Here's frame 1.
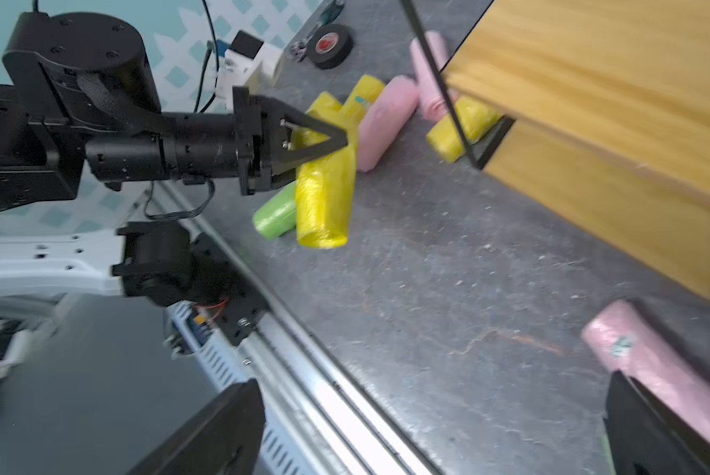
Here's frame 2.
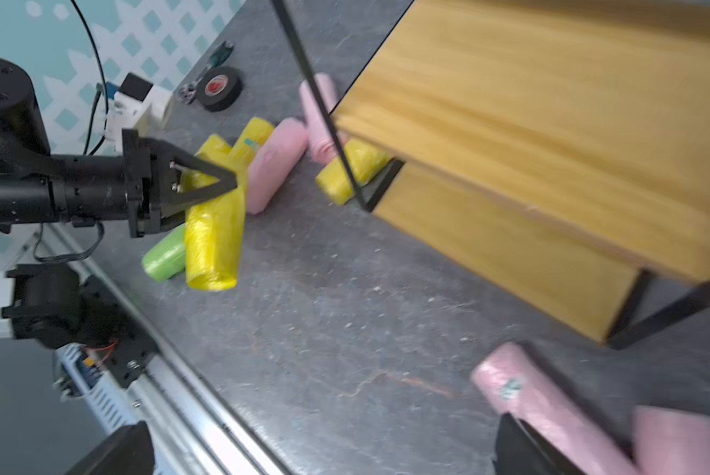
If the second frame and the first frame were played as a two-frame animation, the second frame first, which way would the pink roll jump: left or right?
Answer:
right
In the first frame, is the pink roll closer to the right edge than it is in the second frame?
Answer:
yes
